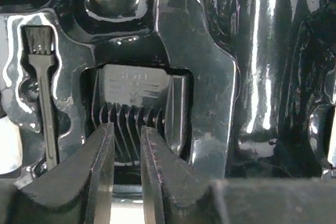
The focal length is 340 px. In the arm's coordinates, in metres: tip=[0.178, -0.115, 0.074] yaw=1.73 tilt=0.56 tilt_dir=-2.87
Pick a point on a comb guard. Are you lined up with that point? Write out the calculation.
Comb guard: pixel (136, 99)
Where the gripper would land: (126, 122)
Gap right in the picture ≈ 0.005 m
Gap up in the picture ≈ 0.010 m
Picture right, in the arm's axes = (cos(yaw), sin(yaw)) = (cos(1.73), sin(1.73)) = (-0.159, 0.987)
Picture up, in the arm's axes = (-sin(yaw), cos(yaw)) = (-0.987, -0.159)
Move = gap right × picture right + gap up × picture up = 0.005 × (-0.159, 0.987) + 0.010 × (-0.987, -0.159) = (-0.011, 0.003) m
Goal = tip + move = (0.178, -0.115) + (-0.011, 0.003) = (0.167, -0.112) m
Length of the move = √((-0.011)² + 0.003²) = 0.011 m
Lined up (within 0.02 m)? 0.011 < 0.02, so yes
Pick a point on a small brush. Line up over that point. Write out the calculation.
Small brush: pixel (43, 92)
Where the gripper would land: (126, 122)
Gap right in the picture ≈ -0.039 m
Gap up in the picture ≈ 0.014 m
Picture right, in the arm's axes = (cos(yaw), sin(yaw)) = (cos(1.73), sin(1.73)) = (-0.159, 0.987)
Picture up, in the arm's axes = (-sin(yaw), cos(yaw)) = (-0.987, -0.159)
Move = gap right × picture right + gap up × picture up = -0.039 × (-0.159, 0.987) + 0.014 × (-0.987, -0.159) = (-0.008, -0.041) m
Goal = tip + move = (0.178, -0.115) + (-0.008, -0.041) = (0.170, -0.156) m
Length of the move = √((-0.008)² + (-0.041)²) = 0.042 m
Already lined up (within 0.02 m)? 0.042 ≥ 0.02, so no
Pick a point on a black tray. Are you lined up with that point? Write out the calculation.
Black tray: pixel (262, 29)
Where the gripper would land: (126, 122)
Gap right in the picture ≈ 0.066 m
Gap up in the picture ≈ 0.042 m
Picture right, in the arm's axes = (cos(yaw), sin(yaw)) = (cos(1.73), sin(1.73)) = (-0.159, 0.987)
Picture up, in the arm's axes = (-sin(yaw), cos(yaw)) = (-0.987, -0.159)
Move = gap right × picture right + gap up × picture up = 0.066 × (-0.159, 0.987) + 0.042 × (-0.987, -0.159) = (-0.052, 0.058) m
Goal = tip + move = (0.178, -0.115) + (-0.052, 0.058) = (0.126, -0.057) m
Length of the move = √((-0.052)² + 0.058²) = 0.078 m
Lined up (within 0.02 m)? 0.078 ≥ 0.02, so no
